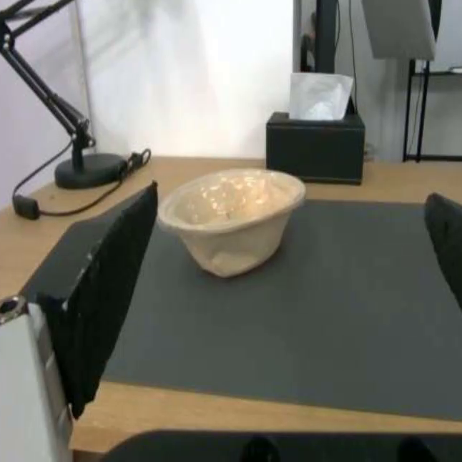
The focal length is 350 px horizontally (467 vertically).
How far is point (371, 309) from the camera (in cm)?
40.3
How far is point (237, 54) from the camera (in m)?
0.85
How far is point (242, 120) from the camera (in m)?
0.88
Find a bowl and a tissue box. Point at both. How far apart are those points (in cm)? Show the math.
Bowl: at (260, 196), depth ~ 53.4 cm
Tissue box: at (320, 151), depth ~ 71.6 cm
Gap across the image ~ 14.1 cm
Depth gap = 71.6 - 53.4 = 18.2 cm
Straight-line distance = sqrt(gap across the image**2 + depth gap**2) = sqrt(14.1**2 + 18.2**2) = 23.0 cm
